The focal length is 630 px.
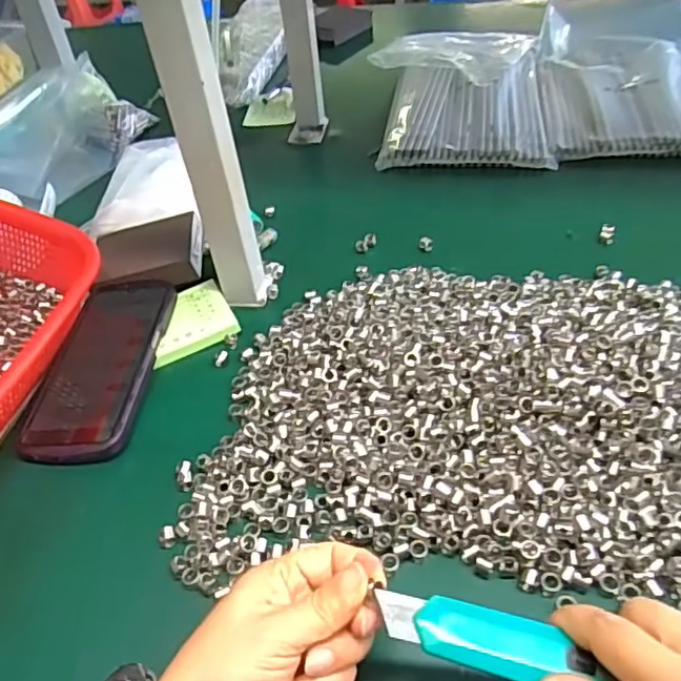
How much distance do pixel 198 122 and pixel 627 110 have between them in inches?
19.70

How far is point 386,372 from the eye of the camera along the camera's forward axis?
1.449 ft

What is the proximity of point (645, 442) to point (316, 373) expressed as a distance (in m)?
0.214

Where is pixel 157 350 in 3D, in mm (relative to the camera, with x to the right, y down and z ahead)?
(-144, 8, 497)

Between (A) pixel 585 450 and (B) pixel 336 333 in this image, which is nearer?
(A) pixel 585 450

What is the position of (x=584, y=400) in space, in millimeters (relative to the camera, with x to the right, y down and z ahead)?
(151, 37, 390)

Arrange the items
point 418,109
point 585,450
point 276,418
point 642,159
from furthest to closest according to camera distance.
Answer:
1. point 418,109
2. point 642,159
3. point 276,418
4. point 585,450

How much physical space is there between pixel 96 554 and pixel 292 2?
0.589 metres

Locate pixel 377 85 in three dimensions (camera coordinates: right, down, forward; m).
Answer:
(0.050, -0.339, 0.839)

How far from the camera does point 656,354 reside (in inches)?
15.96

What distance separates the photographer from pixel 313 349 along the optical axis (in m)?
0.463

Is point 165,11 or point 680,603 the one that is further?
point 165,11

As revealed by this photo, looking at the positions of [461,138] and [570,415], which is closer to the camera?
[570,415]

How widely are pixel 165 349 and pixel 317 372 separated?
0.134 metres

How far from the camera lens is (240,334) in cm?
50.8

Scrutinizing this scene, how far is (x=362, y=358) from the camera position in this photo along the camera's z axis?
452 millimetres

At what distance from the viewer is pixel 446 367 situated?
430mm

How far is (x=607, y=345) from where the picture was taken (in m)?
0.416

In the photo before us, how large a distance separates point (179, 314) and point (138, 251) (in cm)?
8.9

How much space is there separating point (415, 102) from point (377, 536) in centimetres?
59.2

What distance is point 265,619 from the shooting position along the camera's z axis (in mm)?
267

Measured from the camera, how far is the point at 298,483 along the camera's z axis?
39.4 cm

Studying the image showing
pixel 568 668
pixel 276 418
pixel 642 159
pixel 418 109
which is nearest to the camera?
pixel 568 668
